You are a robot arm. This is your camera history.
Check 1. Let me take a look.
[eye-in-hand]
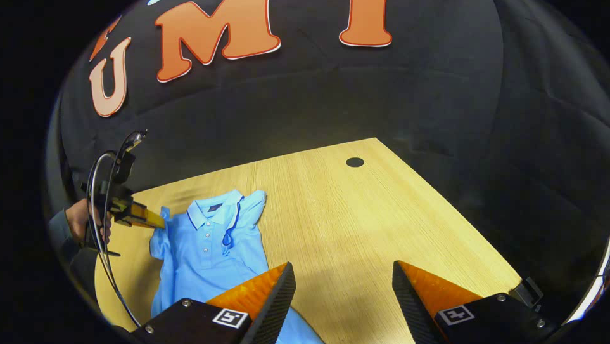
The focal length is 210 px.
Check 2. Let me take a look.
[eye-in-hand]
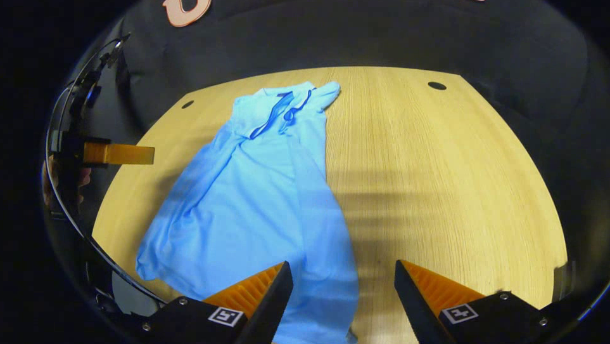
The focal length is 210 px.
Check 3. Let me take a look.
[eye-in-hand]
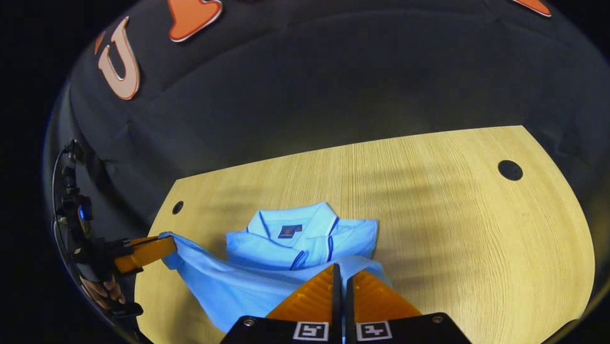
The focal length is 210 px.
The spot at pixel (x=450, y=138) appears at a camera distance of 0.331 m.
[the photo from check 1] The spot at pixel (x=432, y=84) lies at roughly 0.484 m from the camera.
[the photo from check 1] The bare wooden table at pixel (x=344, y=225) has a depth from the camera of 0.364 m.
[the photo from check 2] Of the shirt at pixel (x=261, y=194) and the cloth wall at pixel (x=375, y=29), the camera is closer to the shirt.
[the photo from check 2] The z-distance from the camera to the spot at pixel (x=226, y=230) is 0.244 m.
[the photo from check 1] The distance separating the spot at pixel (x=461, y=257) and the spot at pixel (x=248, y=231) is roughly 0.395 m.
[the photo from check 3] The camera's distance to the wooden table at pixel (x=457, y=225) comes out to 0.213 m.
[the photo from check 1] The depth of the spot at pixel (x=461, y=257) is 0.236 m.
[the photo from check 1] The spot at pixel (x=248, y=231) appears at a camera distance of 0.375 m.
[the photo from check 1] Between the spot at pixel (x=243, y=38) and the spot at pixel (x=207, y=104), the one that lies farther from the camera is the spot at pixel (x=207, y=104).
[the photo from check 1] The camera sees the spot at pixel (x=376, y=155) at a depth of 0.573 m.
